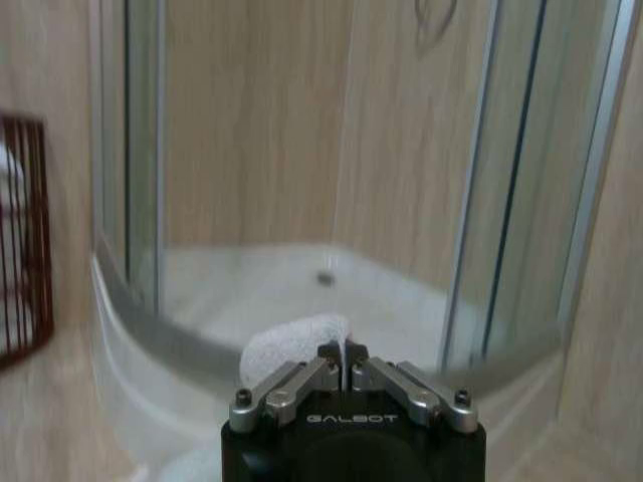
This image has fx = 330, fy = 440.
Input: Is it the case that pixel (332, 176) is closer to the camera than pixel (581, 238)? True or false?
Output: false
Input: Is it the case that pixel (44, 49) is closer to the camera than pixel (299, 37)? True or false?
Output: true
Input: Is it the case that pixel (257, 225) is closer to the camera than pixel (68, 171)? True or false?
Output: false
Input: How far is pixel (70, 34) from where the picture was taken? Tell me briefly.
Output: In camera coordinates, pixel (70, 34) has a depth of 691 millimeters.
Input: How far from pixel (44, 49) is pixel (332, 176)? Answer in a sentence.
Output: A string stretched from pixel (332, 176) to pixel (44, 49) would measure 797 millimeters.
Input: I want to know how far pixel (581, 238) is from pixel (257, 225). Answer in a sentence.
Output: Measured point to point, pixel (581, 238) and pixel (257, 225) are 823 millimeters apart.
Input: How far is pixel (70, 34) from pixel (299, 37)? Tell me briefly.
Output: The distance from pixel (70, 34) to pixel (299, 37) is 594 millimeters.
